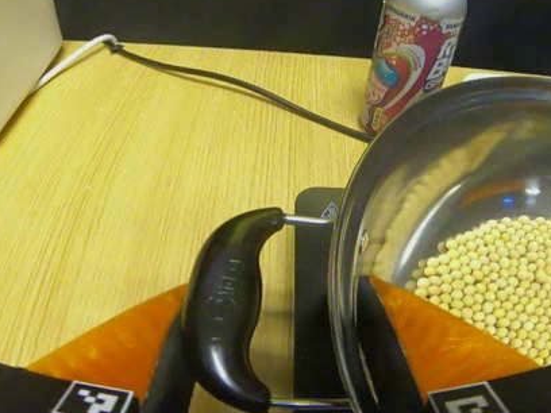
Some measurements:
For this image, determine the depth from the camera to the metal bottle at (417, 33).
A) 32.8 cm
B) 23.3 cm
B
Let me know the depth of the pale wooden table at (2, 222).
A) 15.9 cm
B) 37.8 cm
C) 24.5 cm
C
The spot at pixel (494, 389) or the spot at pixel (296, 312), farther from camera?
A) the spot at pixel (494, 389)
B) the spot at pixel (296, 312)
B
